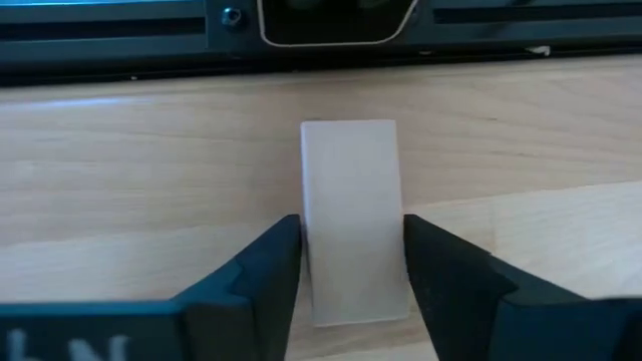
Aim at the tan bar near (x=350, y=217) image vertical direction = Up
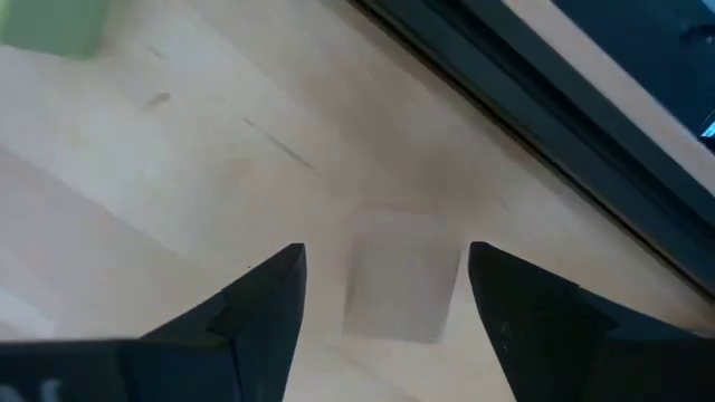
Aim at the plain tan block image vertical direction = Down
